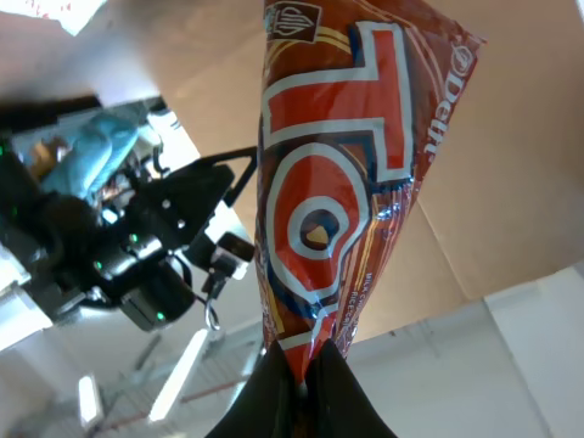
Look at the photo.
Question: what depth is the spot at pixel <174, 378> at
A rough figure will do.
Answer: 419cm.

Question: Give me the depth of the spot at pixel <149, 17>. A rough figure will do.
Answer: 41cm.

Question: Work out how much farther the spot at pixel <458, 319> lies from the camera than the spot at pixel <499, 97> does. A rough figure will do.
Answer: 225cm.

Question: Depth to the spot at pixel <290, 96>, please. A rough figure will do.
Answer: 8cm.

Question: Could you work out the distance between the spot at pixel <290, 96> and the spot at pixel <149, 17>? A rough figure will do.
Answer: 40cm.

